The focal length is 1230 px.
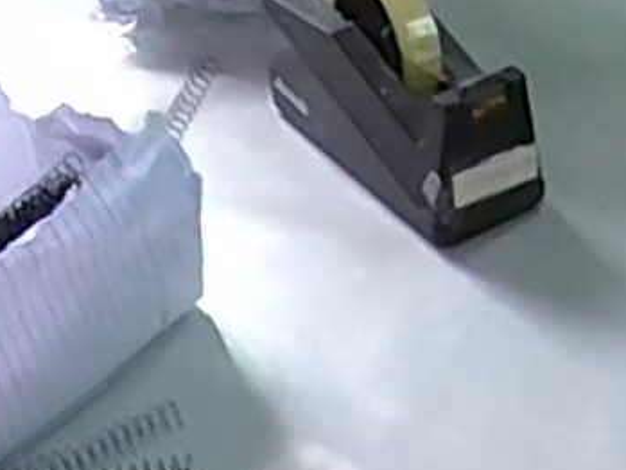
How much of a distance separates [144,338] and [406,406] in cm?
13.7

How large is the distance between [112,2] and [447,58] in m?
0.334

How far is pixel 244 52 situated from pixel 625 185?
0.334 metres

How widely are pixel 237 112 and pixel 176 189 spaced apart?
0.790 ft

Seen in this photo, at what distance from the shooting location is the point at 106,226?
58.0 centimetres

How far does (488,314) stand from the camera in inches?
25.65

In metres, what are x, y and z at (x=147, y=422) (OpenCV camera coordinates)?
(-0.080, 0.091, 0.601)

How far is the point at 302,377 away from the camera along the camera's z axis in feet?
2.074

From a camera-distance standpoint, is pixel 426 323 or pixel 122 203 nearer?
pixel 122 203

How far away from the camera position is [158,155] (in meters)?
0.602

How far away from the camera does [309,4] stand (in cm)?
76.6

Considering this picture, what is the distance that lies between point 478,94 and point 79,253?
23.6 centimetres

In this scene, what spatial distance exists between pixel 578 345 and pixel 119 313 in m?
0.232

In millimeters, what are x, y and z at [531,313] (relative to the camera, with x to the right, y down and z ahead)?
(116, 41, 647)

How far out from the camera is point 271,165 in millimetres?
790

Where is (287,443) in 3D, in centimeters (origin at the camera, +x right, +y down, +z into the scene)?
(-1.2, 10.1, 59.4)

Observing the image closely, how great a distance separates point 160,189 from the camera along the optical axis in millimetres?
603

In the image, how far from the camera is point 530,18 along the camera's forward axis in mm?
886

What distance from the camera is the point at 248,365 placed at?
64.3 cm
